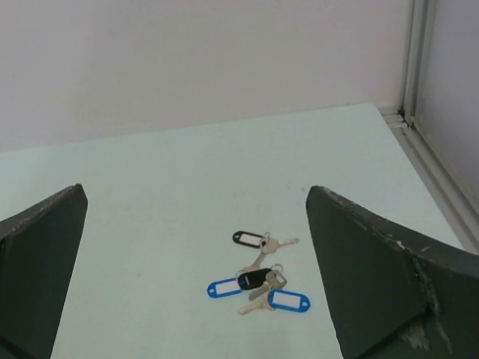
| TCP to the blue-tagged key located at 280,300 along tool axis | 6.8 cm |
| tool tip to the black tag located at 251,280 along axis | 9.6 cm |
